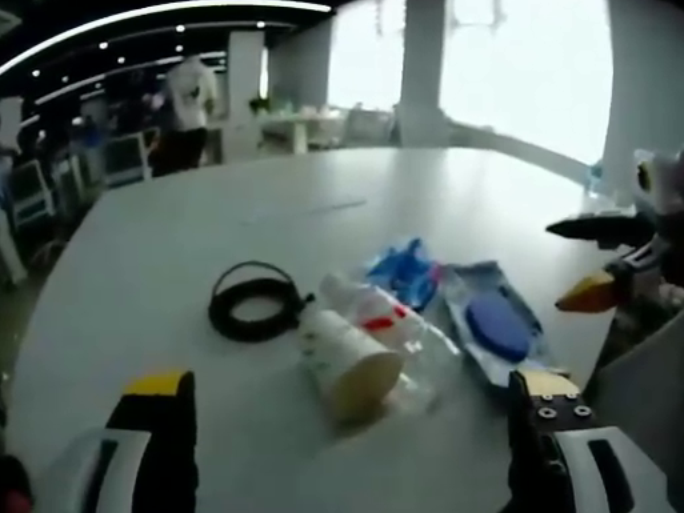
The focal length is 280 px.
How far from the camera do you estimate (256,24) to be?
12.487ft

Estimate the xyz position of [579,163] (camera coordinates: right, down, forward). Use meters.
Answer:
(1.800, -0.714, 1.500)

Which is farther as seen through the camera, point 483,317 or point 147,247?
point 147,247

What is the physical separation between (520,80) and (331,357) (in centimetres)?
269.3

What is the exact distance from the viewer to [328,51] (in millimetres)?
3826

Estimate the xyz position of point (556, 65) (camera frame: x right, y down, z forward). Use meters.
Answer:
(1.721, -1.549, 1.382)

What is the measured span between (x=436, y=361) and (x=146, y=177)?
2.509m

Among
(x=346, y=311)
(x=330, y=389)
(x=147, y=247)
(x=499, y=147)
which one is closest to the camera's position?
(x=330, y=389)

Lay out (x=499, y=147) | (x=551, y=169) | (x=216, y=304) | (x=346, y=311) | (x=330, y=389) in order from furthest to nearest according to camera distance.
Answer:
(x=499, y=147) > (x=551, y=169) > (x=216, y=304) > (x=346, y=311) > (x=330, y=389)

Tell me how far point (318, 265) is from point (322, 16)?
536.2 cm

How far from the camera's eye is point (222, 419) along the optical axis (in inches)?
7.98

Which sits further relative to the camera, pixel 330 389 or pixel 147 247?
pixel 147 247

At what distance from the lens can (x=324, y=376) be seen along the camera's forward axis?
199 millimetres

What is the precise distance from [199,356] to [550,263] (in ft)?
1.962

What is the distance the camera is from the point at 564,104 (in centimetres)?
146.3

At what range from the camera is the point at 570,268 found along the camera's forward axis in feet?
1.419

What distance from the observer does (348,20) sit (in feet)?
10.719

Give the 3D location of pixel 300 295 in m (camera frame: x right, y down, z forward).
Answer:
(-0.053, 0.049, 0.358)

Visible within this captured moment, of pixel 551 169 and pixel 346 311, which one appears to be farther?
pixel 551 169

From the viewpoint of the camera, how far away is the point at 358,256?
445 millimetres

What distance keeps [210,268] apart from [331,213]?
0.926ft

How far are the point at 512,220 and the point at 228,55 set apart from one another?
5810 mm

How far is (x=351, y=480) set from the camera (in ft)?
0.542
